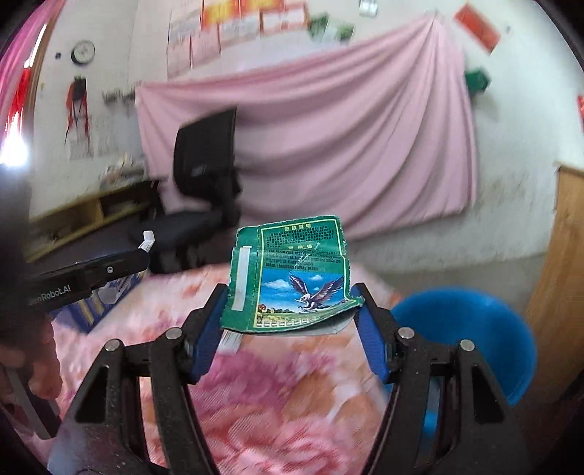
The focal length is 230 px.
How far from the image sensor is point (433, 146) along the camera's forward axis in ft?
2.837

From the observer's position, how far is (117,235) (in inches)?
42.26

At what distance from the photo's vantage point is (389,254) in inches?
46.52

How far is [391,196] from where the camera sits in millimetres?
1009

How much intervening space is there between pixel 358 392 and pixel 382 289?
26.0 cm

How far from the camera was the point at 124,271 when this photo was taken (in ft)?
0.448

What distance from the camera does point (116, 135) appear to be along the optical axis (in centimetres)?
111.3

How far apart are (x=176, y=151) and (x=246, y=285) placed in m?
1.249

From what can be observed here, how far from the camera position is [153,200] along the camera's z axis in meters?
1.068

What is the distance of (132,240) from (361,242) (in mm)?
1157

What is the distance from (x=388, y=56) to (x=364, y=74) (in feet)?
0.615

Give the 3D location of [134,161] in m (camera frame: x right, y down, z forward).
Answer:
(-1.016, -0.471, 1.178)

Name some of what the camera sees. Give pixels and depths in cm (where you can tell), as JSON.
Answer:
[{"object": "green wrapper", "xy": [292, 281], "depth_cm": 11.6}, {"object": "blue tub", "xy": [470, 328]}]

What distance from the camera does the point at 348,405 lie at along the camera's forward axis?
0.152m

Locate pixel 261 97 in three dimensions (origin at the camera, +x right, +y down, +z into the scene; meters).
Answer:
(-0.132, -0.672, 0.964)

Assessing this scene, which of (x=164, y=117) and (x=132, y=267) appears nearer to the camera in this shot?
(x=132, y=267)

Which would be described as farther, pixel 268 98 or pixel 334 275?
pixel 268 98

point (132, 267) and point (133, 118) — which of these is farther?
point (133, 118)
